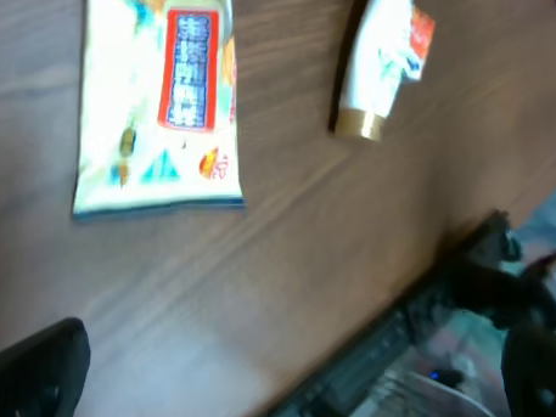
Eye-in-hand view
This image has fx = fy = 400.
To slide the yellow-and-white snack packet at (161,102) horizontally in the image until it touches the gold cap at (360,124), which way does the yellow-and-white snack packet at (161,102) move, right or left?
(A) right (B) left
(A) right
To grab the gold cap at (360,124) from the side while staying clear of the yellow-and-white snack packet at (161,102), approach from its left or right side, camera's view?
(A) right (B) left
(A) right
